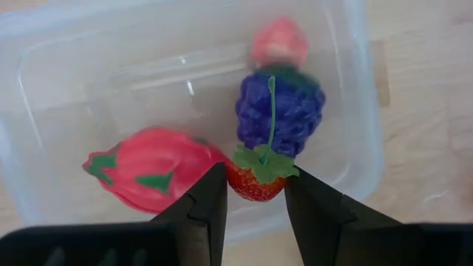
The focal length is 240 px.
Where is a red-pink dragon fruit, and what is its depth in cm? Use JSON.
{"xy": [151, 168], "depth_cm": 11.7}
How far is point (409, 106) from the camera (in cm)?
17.7
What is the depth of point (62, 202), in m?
0.16
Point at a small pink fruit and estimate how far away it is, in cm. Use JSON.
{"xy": [279, 43], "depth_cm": 13.3}
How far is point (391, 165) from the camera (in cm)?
18.2
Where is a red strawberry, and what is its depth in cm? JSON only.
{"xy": [255, 183], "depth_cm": 9.1}
